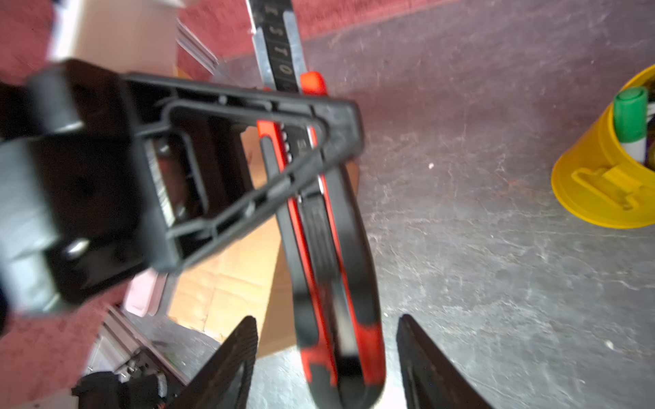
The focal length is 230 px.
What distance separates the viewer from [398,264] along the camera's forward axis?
31.2cm

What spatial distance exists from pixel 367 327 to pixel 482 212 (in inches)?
10.37

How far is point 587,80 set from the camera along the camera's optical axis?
27.3cm

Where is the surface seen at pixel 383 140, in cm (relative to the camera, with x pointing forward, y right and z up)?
(37.5, 9.8, 8.9)

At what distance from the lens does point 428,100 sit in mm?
359

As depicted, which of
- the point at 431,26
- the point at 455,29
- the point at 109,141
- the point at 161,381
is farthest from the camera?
the point at 161,381

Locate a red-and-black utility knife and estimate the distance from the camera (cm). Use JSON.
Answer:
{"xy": [333, 276], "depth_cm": 9.6}

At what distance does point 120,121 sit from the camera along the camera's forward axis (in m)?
0.075

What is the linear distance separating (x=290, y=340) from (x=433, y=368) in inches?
7.60

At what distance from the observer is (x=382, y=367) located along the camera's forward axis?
96mm

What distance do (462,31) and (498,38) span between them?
5.4 cm

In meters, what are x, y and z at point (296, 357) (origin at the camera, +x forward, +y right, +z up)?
(0.341, -0.040, -0.220)

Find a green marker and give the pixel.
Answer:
(630, 117)

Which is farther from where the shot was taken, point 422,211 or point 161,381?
point 161,381

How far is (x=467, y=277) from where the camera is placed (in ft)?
0.898

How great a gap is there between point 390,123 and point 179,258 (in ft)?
1.190

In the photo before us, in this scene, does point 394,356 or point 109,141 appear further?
point 394,356

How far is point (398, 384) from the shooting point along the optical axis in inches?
10.83

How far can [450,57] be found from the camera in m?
0.362
